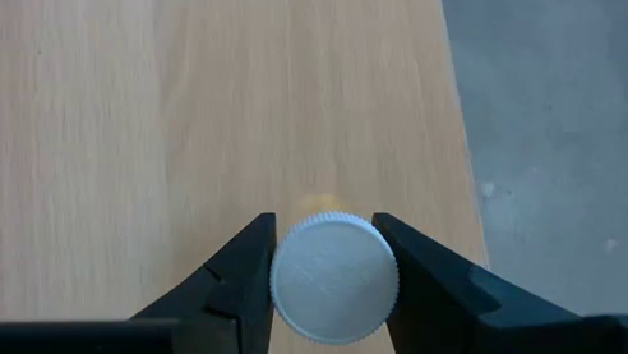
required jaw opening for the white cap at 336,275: 1.0 inches
